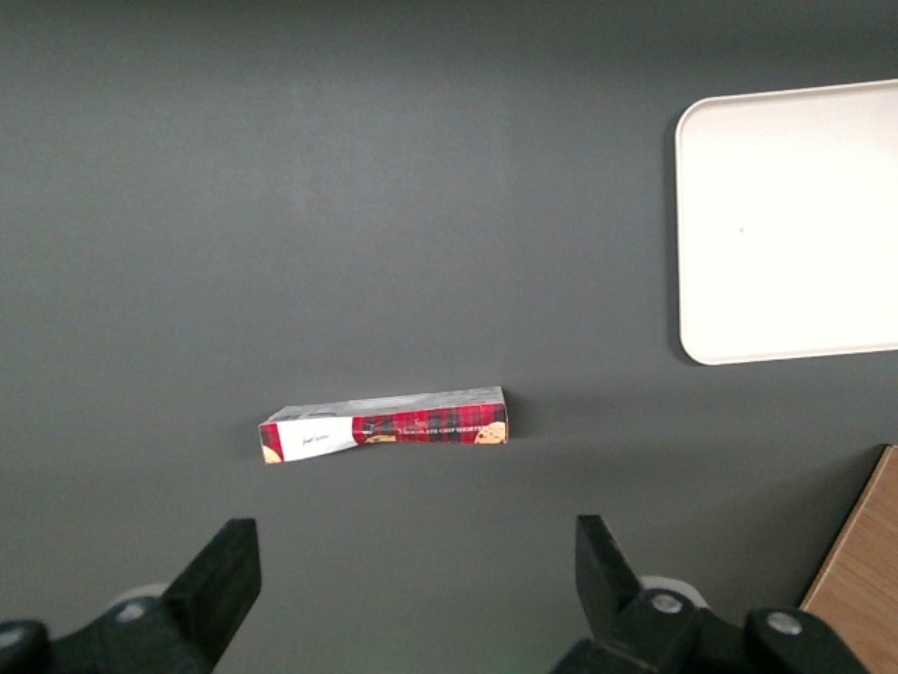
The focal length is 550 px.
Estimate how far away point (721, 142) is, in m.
0.54
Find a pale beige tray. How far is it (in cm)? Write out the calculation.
Pixel: (786, 225)
Endpoints: (785, 91), (791, 358)
Apparent size = √((791 − 785)² + (358 − 91)²) = 267 px
Physical size ≈ 26.9 cm
Depth = focal length × physical size / apparent size = 550 × 26.9 / 267 = 55.4 cm
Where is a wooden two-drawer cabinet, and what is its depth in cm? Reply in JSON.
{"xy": [863, 576], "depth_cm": 54.7}
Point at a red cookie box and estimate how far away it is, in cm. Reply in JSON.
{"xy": [383, 426], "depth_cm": 50.3}
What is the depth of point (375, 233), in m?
0.57
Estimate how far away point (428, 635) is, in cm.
63.5
